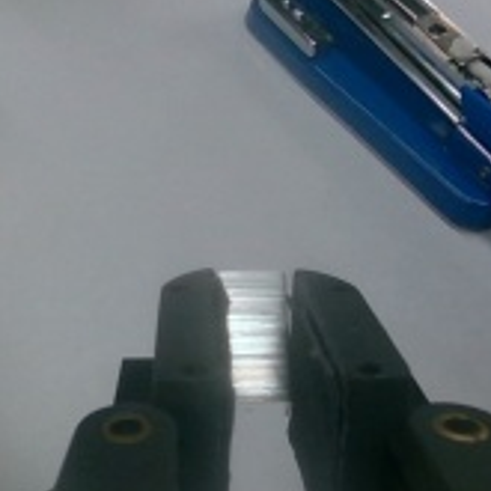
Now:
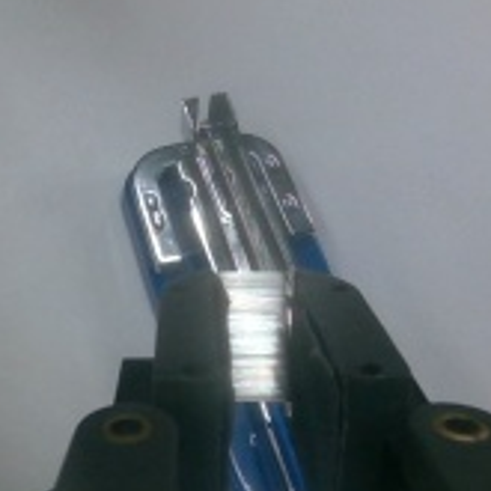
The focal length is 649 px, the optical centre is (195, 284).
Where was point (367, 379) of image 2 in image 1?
on the gripper
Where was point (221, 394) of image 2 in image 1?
on the gripper
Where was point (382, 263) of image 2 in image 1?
[479, 27]
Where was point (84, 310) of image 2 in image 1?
[255, 104]
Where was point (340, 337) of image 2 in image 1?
on the gripper
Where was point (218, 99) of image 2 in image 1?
out of view
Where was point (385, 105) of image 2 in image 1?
out of view
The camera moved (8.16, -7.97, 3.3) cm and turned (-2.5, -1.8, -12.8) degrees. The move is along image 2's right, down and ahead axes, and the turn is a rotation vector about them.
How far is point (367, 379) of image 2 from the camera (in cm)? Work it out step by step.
Same point in image 1: it moves with the camera, so can't triangulate
Estimated depth ≈ 7.5 cm
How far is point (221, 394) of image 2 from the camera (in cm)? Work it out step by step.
Same point in image 1: it moves with the camera, so can't triangulate
Estimated depth ≈ 7.7 cm
